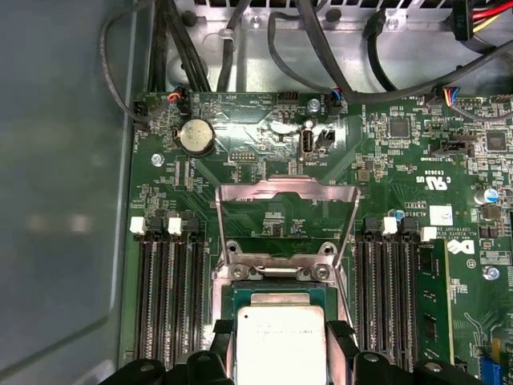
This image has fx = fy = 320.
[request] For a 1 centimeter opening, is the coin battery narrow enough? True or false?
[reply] False
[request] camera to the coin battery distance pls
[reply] About 18.7 centimeters from the camera.
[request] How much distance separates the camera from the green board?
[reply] Depth: 18.5 centimeters.
